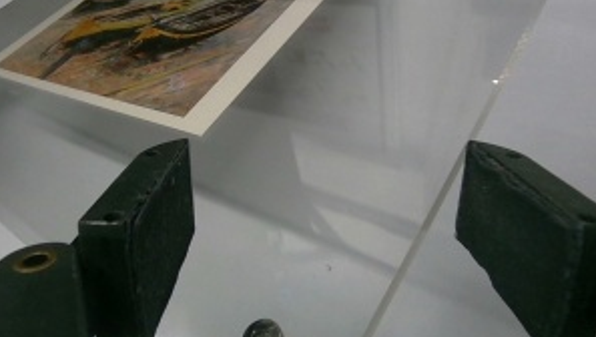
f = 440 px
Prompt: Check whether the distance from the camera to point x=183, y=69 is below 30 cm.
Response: yes

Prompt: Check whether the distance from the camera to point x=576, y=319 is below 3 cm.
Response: no

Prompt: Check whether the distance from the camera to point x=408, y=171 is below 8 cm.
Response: no

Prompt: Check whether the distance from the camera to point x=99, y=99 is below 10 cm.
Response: no

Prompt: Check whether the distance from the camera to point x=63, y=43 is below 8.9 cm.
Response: no

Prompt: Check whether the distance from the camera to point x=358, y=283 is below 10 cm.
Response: no

